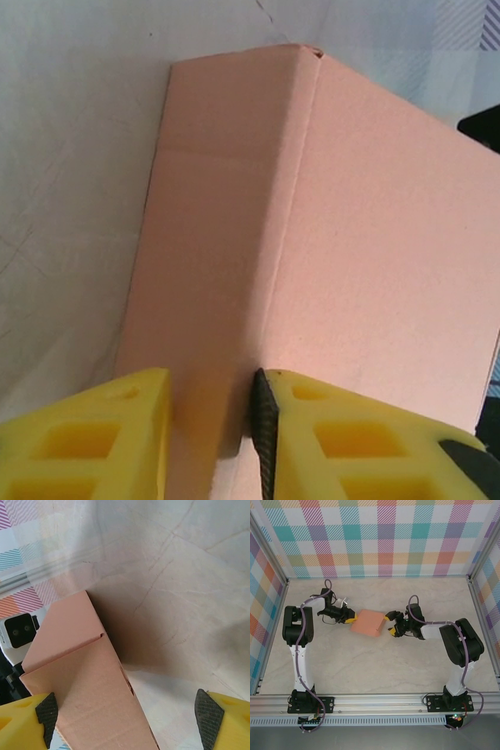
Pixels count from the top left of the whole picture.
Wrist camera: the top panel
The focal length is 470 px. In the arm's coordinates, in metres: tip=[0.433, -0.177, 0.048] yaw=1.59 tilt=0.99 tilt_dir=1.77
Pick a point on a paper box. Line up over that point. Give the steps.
Paper box: at (373, 239)
Where the gripper would land: (214, 392)
Offset right in the image: about 0.044 m
Offset up in the image: about 0.021 m
Image right, in the arm's axes = (cos(yaw), sin(yaw)) = (cos(1.59), sin(1.59)) = (-0.019, 1.000)
Image up, in the arm's axes = (-sin(yaw), cos(yaw)) = (-1.000, -0.019)
Move = offset right * image right + offset up * image up = 0.044 * (-0.019, 1.000) + 0.021 * (-1.000, -0.019) = (-0.022, 0.044) m
Target = tip + move = (0.433, -0.177) + (-0.022, 0.044) = (0.411, -0.133) m
Length of the move = sqrt((-0.022)^2 + 0.044^2) = 0.049 m
Lined up already (within 0.02 m)? 0.049 >= 0.02, so no
